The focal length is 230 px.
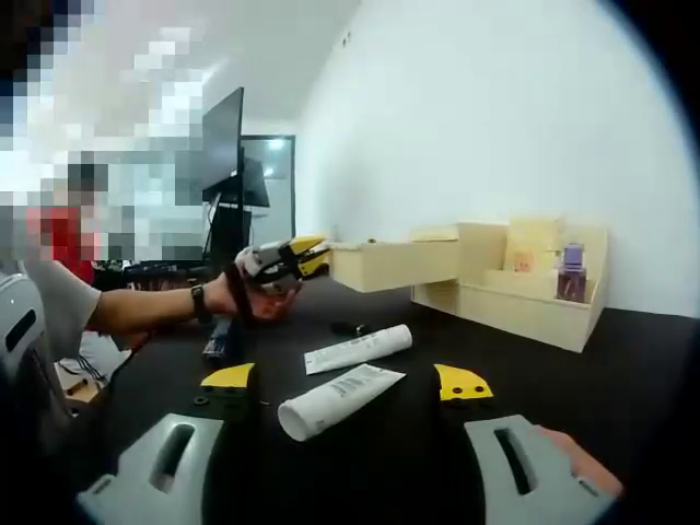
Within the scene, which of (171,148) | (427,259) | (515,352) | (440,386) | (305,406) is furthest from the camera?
(171,148)

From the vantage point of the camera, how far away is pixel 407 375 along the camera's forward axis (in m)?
0.19

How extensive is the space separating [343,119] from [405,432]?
1.44 metres

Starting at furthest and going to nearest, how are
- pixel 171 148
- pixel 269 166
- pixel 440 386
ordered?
pixel 269 166 → pixel 171 148 → pixel 440 386

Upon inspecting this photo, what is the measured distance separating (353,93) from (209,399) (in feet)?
4.59

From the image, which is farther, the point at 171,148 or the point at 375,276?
the point at 171,148

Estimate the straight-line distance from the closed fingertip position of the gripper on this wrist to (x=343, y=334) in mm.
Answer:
179

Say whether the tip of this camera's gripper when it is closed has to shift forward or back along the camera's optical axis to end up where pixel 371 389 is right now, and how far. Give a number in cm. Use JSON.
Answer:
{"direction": "forward", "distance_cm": 2.4}

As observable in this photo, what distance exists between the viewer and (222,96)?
166.9 cm

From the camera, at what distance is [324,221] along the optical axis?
1.63 metres

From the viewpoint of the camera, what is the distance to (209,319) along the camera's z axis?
0.32m

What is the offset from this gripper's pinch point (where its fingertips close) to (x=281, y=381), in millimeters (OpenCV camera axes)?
(-71, 52, 56)

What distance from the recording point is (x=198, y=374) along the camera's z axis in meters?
0.18

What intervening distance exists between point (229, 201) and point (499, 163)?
1.23 m

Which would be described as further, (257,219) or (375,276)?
(257,219)

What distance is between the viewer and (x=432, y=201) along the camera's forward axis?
2.127 ft

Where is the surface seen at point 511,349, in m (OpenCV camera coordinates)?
(0.179, 0.095, 0.194)

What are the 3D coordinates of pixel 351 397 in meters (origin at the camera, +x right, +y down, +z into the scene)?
(0.003, 0.091, 0.137)

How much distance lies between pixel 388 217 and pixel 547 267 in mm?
667

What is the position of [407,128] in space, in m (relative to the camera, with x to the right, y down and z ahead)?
(0.211, -0.474, 0.705)

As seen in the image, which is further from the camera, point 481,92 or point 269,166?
point 269,166

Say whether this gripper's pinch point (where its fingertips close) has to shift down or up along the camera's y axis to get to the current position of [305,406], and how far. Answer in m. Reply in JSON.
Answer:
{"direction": "down", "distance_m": 0.029}

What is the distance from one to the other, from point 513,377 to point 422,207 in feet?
2.03

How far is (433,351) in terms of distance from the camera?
227 mm

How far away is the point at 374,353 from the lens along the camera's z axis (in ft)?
0.72

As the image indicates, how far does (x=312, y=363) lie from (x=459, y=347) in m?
0.16

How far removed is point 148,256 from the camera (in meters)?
1.64
